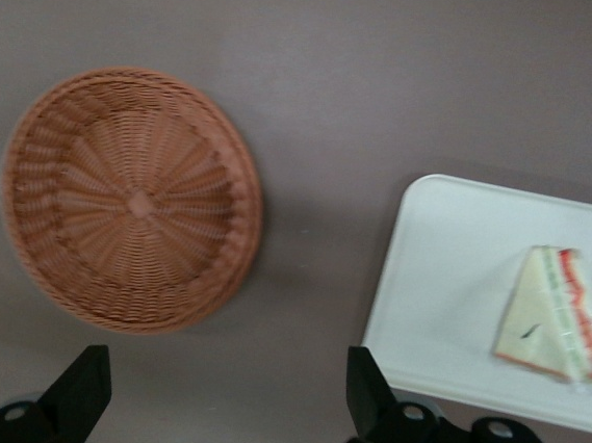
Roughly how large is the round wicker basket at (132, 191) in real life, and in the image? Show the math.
Actual size ≈ 29.0 cm
Edges: (83, 74), (180, 327)
Apparent size = √((180 − 83)² + (327 − 74)²) = 271 px
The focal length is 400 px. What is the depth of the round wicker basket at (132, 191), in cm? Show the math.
Depth = focal length × actual size ÷ apparent size = 400 × 29.0 ÷ 271 = 42.8 cm
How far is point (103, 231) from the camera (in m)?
0.489
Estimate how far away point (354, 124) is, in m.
0.448
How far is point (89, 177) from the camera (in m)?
0.478
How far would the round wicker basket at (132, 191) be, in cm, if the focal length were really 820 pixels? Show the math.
Depth = focal length × actual size ÷ apparent size = 820 × 29.0 ÷ 271 = 87.7 cm
